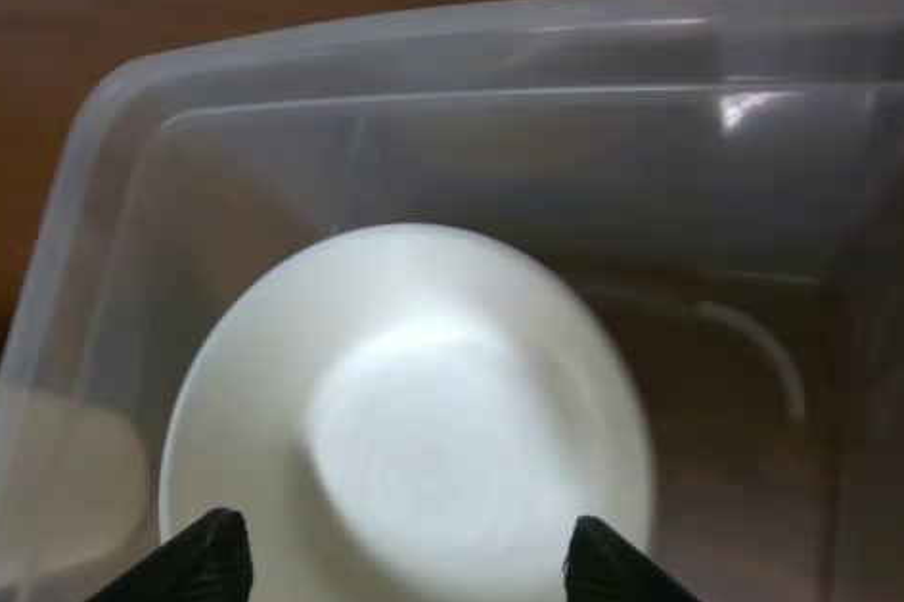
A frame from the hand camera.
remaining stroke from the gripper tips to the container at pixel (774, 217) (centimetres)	10
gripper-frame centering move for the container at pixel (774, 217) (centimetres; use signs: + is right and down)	[+10, -3]
